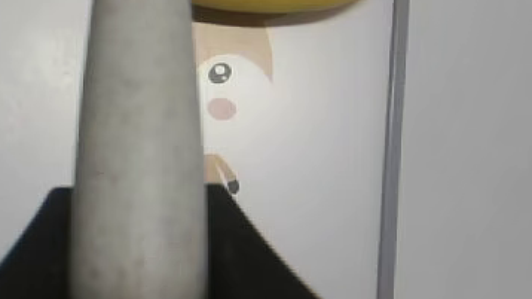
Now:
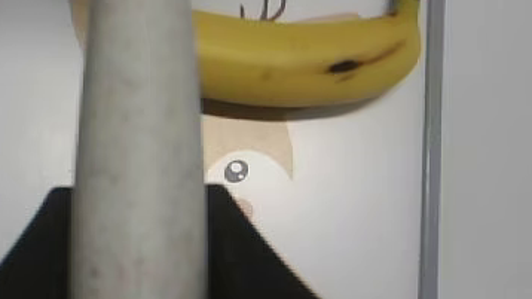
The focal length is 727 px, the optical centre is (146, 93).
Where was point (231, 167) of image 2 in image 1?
[215, 69]
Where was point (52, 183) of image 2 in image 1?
[46, 86]
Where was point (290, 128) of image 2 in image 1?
[270, 34]
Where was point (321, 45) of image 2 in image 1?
out of view
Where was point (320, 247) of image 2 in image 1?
[295, 143]
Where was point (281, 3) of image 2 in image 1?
out of view
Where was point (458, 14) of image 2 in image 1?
out of view
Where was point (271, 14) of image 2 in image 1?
out of view
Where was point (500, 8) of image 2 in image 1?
out of view
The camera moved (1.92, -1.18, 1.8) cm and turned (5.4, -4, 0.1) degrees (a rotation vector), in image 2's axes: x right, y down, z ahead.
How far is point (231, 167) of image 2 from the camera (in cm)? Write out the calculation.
In image 1: (215, 69)
Lens distortion: small
With the camera's turn undone = (215, 69) rotated by (-5.4, 4, -0.1) degrees = (267, 138)
Parallax in x = 267 - 231 = 36 px
Pixels from centre = 267 - 146 = 121 px
Depth = (focal length × move right - pixels from centre × move ahead) / parallax = (727 × 1.92 - 121 × 1.8) / 36 = (1395.84 - 217.8) / 36 = 1178.04 / 36 = 32.7 cm
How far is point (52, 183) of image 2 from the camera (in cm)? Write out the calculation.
In image 1: (46, 86)
Lens distortion: small
With the camera's turn undone = (46, 86) rotated by (-5.4, 4, -0.1) degrees = (97, 155)
Parallax in x = 97 - 52 = 45 px
Pixels from centre = 97 - 146 = -49 px
Depth = (focal length × move right - pixels from centre × move ahead) / parallax = (727 × 1.92 - (-49) × 1.8) / 45 = (1395.84 - (-88.2)) / 45 = 1484.04 / 45 = 33.0 cm
